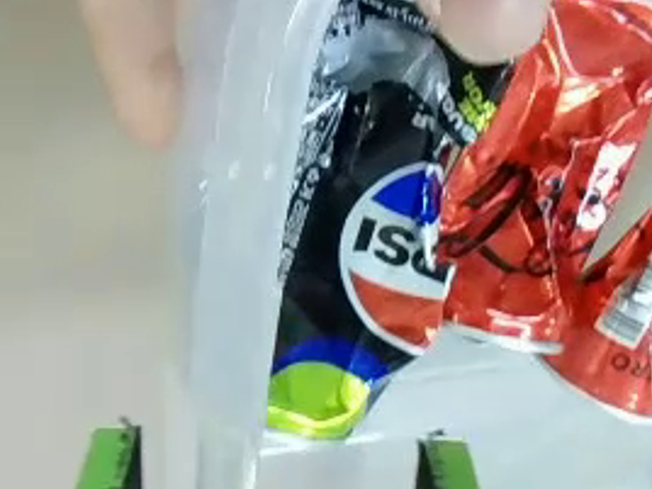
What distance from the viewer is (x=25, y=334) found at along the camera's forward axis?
0.380m

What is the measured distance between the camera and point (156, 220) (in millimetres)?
388

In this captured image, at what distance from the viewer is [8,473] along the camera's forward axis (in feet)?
1.341

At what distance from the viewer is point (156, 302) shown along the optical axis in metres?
0.407

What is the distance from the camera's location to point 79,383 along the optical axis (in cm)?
40.6

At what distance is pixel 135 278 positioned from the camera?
1.299 feet

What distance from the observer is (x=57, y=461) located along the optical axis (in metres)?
0.419

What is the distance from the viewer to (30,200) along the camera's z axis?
0.356 metres
